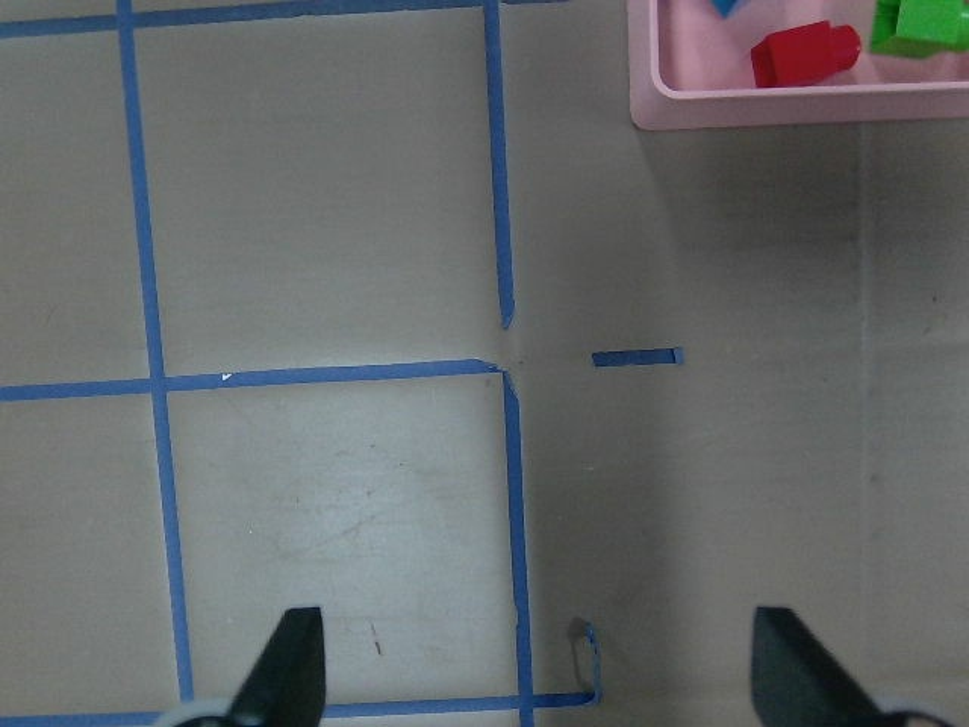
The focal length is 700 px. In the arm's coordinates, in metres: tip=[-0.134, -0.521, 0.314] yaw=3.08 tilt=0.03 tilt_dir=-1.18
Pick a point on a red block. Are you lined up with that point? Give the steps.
Red block: at (806, 53)
Spot straight below the gripper: (513, 413)
Offset right in the picture ≈ 0.179 m
Offset up in the picture ≈ 0.225 m
Picture right, in the arm's axes = (cos(yaw), sin(yaw)) = (cos(3.08), sin(3.08)) = (-0.998, 0.062)
Picture up, in the arm's axes = (-sin(yaw), cos(yaw)) = (-0.062, -0.998)
Move = offset right × picture right + offset up × picture up = 0.179 × (-0.998, 0.062) + 0.225 × (-0.062, -0.998) = (-0.193, -0.213) m
Goal = tip + move = (-0.134, -0.521) + (-0.193, -0.213) = (-0.327, -0.734) m
Length of the move = √((-0.193)² + (-0.213)²) = 0.287 m
Lined up (within 0.02 m)? 0.287 ≥ 0.02, so no
